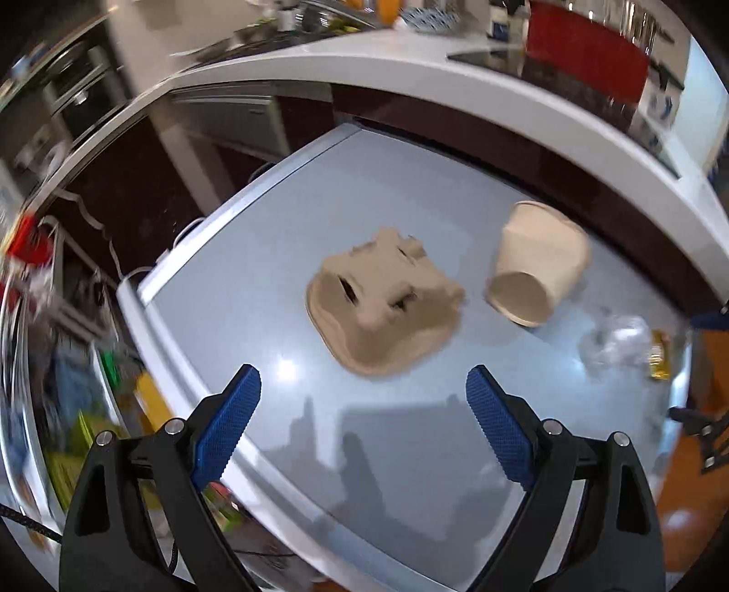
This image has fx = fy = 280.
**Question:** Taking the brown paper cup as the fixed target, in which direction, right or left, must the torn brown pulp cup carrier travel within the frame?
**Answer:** right

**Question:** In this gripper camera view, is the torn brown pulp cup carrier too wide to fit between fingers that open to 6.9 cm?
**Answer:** Yes

